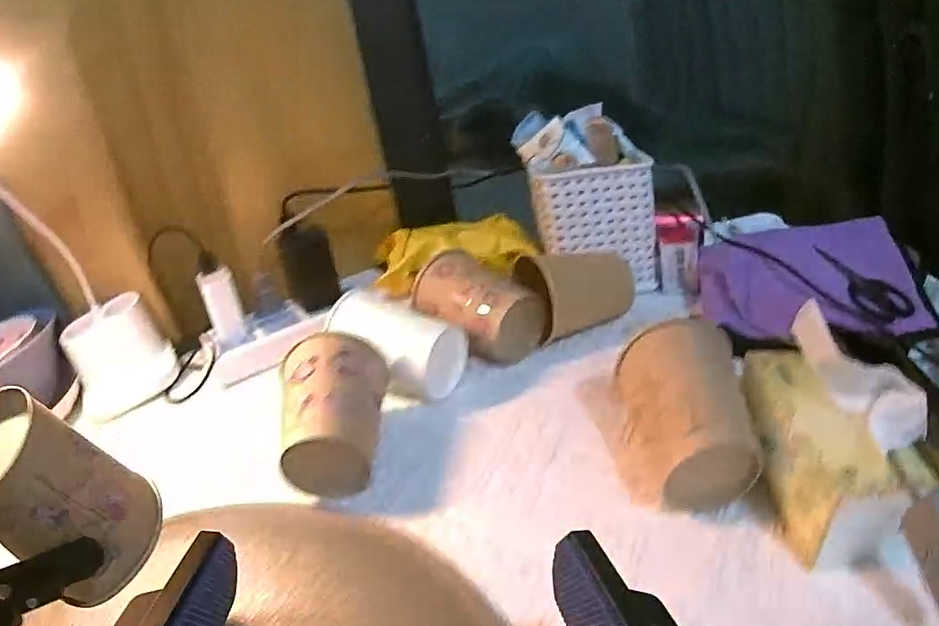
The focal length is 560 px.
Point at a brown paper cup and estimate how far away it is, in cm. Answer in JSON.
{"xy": [332, 376], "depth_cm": 32.1}
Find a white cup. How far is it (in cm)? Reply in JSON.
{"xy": [427, 352], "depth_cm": 35.1}
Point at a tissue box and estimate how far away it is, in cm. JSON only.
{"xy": [841, 494], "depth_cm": 17.7}
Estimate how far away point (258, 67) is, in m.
0.389
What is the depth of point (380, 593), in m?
0.254
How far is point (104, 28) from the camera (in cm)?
35.4
